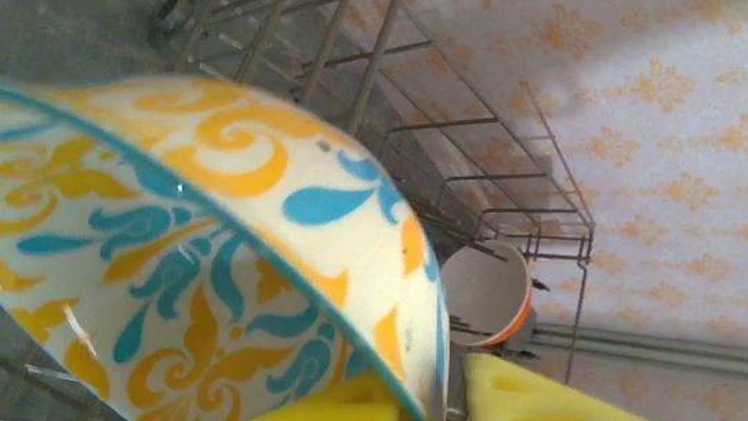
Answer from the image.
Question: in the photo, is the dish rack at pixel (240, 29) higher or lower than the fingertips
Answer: higher

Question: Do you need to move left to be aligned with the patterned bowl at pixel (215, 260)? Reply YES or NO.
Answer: YES

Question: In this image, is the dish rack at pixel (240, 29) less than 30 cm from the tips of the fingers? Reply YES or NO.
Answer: NO

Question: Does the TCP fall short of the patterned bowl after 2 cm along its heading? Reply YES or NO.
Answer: YES

